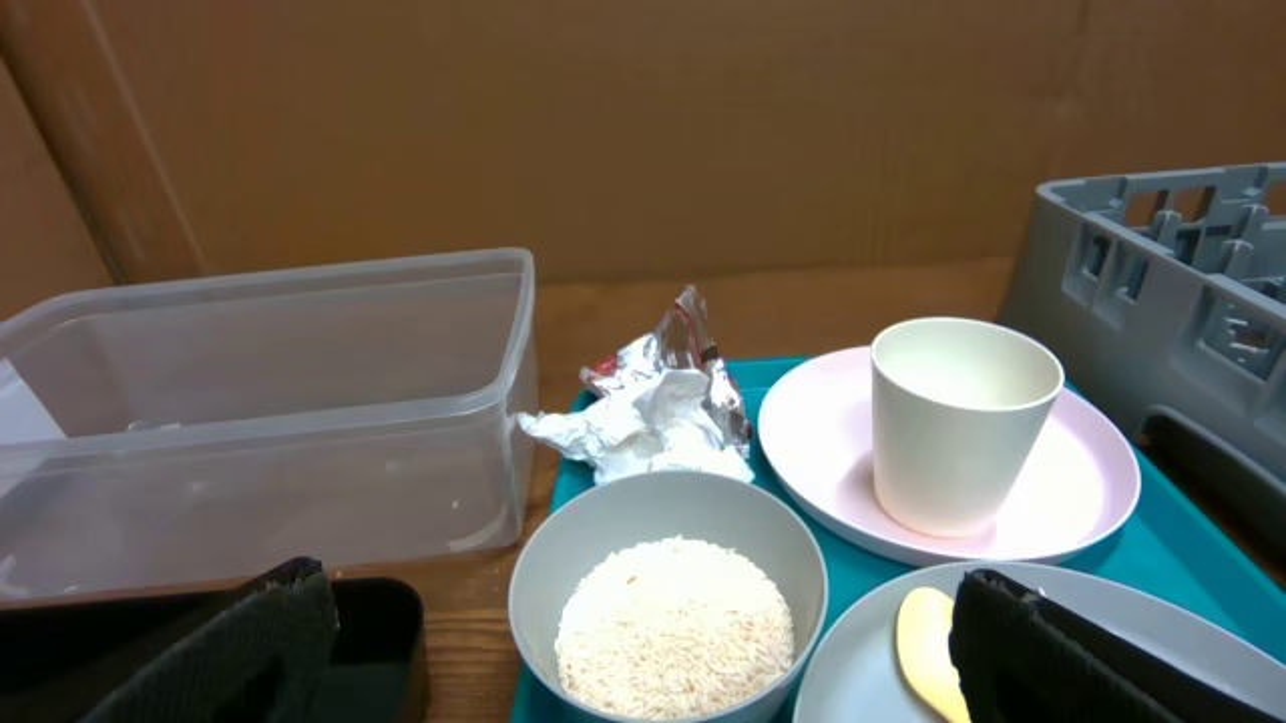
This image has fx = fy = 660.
### How far apart are the white cup @ (967, 380) and the grey bowl @ (658, 505) in real space, point to point? Tell me briefly.
Straight line: 6.4 in.

### Let me know the length of the white cup. Tell me briefly.
Somewhere around 4.0 in.

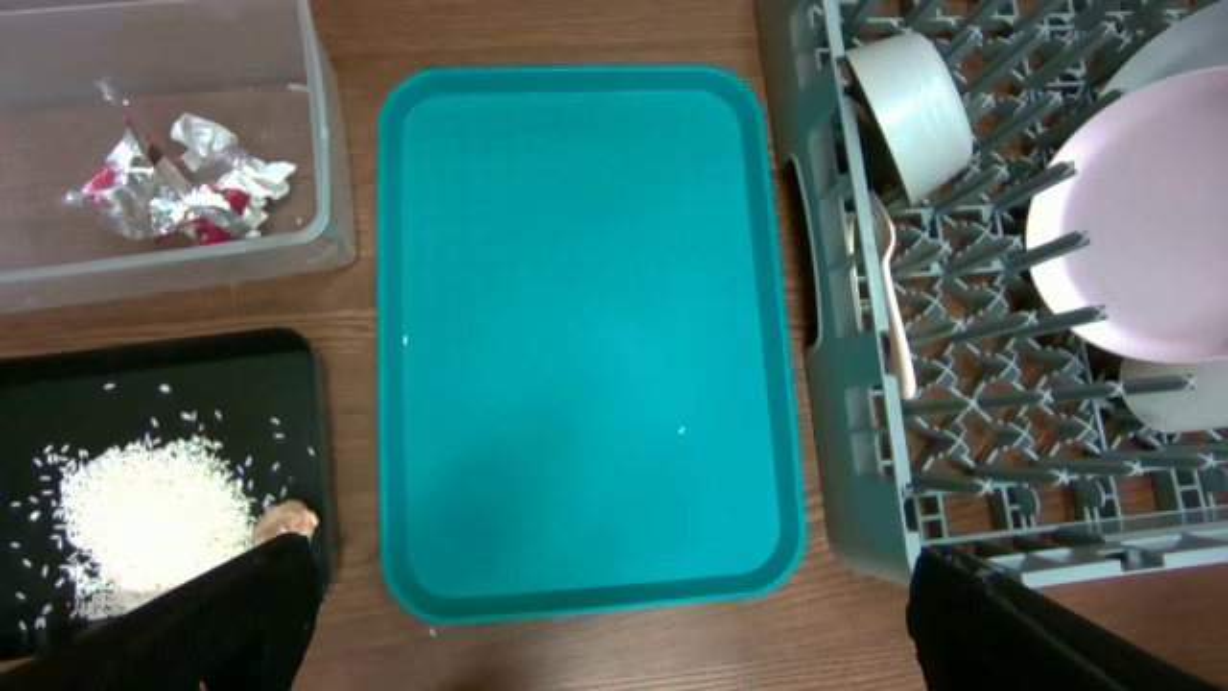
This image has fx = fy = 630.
### How far apart are the black tray @ (244, 375) and the white cup @ (906, 89) in real space, point to point? Tell me briefly.
Straight line: 19.2 in.

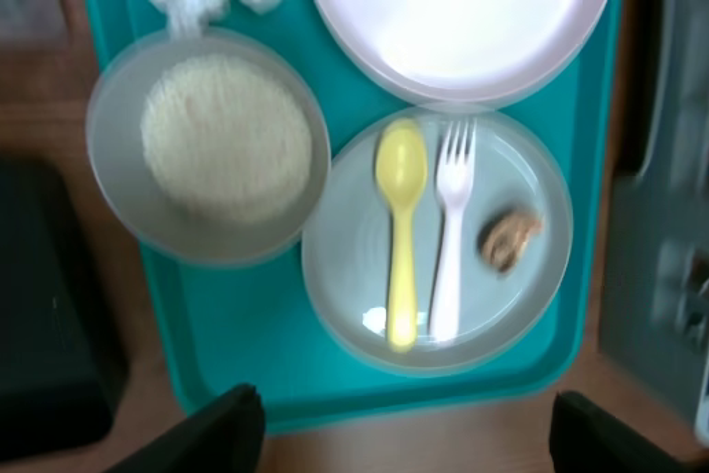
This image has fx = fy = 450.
### How far apart are the grey bowl @ (206, 242) and the small brown food scrap @ (511, 228) in real space, point to point? Tell me briefly.
Straight line: 7.6 in.

